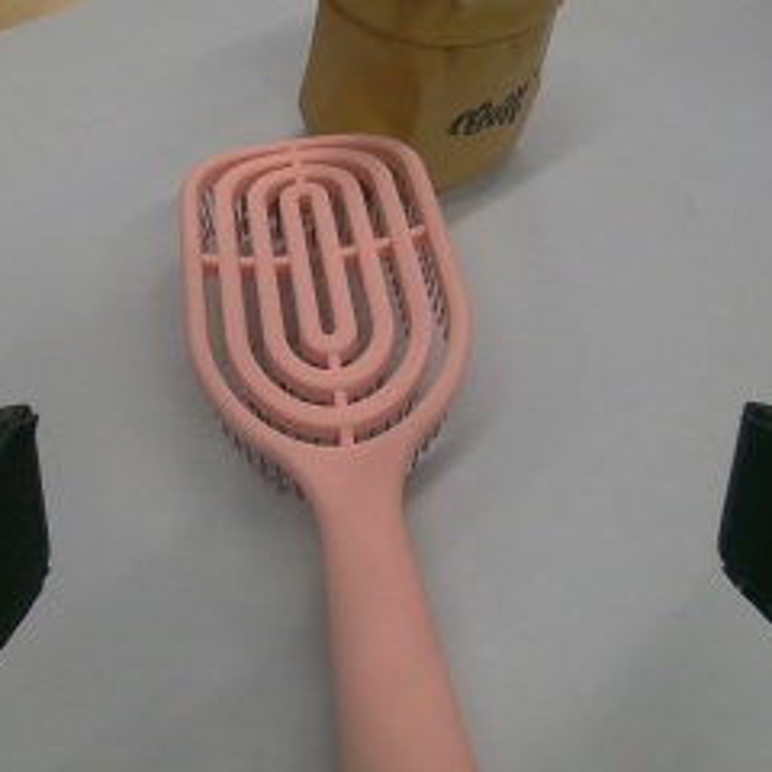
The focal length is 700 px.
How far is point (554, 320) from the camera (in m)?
0.226
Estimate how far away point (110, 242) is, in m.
0.238
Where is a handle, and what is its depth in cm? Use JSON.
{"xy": [400, 725], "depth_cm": 13.3}
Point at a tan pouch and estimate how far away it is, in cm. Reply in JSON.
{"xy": [426, 65], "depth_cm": 20.7}
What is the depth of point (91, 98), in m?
0.280
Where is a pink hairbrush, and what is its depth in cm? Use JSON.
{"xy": [326, 294], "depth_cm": 19.3}
